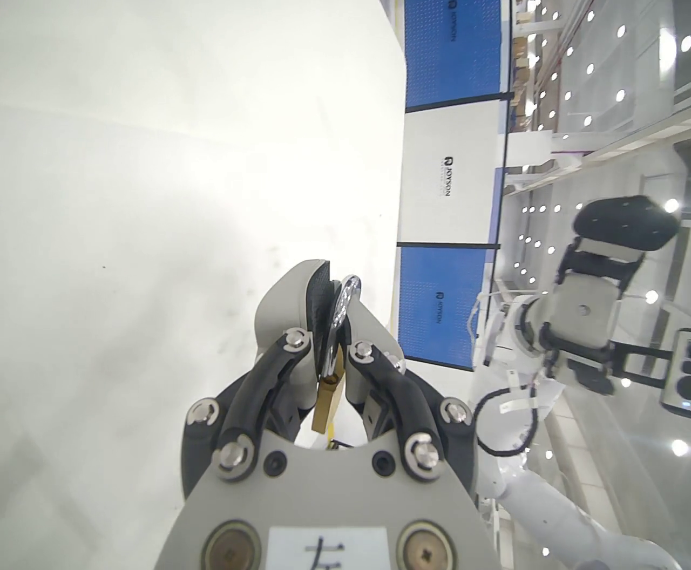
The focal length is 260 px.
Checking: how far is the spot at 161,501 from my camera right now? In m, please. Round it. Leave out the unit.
0.15
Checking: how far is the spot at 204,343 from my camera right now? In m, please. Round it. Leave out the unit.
0.16
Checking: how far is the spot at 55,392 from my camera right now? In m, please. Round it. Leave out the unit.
0.10
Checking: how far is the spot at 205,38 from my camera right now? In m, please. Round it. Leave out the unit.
0.13
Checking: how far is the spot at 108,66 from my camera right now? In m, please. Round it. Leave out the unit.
0.10
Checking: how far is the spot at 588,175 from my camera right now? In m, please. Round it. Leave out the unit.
5.39
